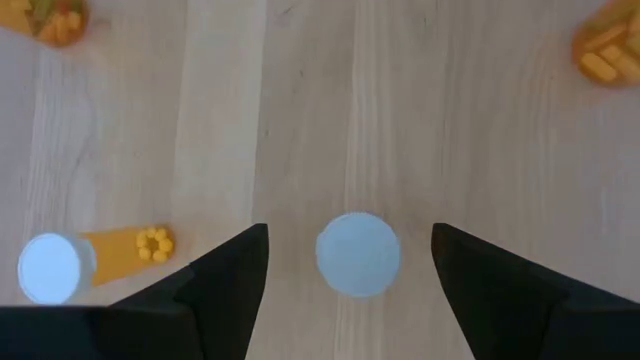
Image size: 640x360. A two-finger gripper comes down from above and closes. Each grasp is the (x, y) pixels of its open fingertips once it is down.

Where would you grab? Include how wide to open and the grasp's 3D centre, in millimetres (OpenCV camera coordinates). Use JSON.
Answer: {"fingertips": [[303, 223], [422, 258]], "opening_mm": 48, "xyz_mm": [15, 22, 127]}

